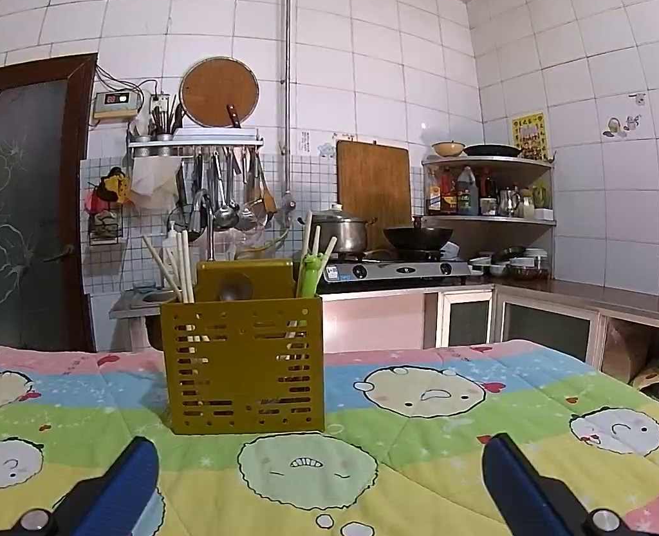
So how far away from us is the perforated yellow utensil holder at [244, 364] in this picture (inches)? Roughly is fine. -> 14 in.
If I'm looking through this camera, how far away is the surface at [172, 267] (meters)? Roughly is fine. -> 0.40 m.
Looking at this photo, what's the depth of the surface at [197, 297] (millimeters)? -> 416 mm.
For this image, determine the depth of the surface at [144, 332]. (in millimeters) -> 1229 mm.
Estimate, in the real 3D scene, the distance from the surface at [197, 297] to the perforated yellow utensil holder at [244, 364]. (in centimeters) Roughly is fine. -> 11 cm.
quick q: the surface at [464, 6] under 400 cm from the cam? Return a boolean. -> True
